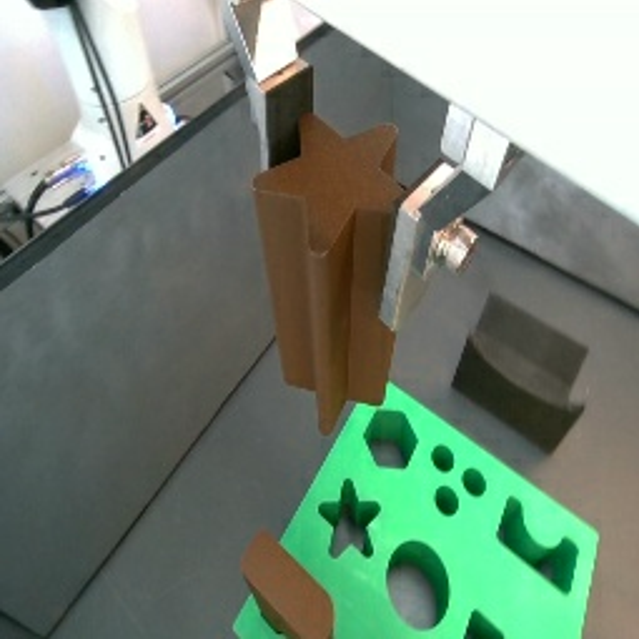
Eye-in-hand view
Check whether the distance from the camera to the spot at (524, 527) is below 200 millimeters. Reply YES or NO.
NO
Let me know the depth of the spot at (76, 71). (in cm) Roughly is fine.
51
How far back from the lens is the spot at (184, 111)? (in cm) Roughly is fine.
88
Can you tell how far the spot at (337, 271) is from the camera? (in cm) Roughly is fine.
12
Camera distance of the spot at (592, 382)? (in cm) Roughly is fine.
48
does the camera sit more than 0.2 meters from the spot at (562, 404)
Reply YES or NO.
YES
